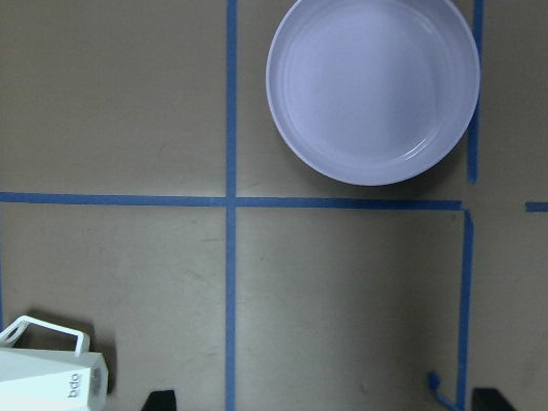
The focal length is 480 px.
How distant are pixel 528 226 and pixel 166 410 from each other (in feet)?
1.475

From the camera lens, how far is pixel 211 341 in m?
0.496

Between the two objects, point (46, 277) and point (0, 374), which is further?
point (46, 277)

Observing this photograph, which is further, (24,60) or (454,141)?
(24,60)

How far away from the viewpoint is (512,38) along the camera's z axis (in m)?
0.466

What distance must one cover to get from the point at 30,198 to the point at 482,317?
475 mm

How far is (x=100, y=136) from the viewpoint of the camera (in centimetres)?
48.8

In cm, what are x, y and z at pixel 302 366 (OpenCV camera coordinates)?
(3.0, 16.8, 49.4)

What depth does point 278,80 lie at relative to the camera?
46.5cm

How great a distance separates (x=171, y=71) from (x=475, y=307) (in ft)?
1.275

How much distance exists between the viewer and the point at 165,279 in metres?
0.494

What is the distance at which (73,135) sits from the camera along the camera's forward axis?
0.489m

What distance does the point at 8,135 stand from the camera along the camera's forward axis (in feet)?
1.613

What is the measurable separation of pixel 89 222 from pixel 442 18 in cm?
40.0

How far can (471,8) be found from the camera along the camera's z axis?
0.465 meters

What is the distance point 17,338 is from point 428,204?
0.440 meters

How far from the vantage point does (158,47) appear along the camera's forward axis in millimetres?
480

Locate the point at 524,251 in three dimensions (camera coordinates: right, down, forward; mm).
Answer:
(255, 47, 478)

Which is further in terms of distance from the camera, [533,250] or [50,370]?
[533,250]

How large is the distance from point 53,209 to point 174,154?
0.446 feet

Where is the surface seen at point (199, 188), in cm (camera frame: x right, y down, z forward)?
(-7.5, -1.7, 48.7)
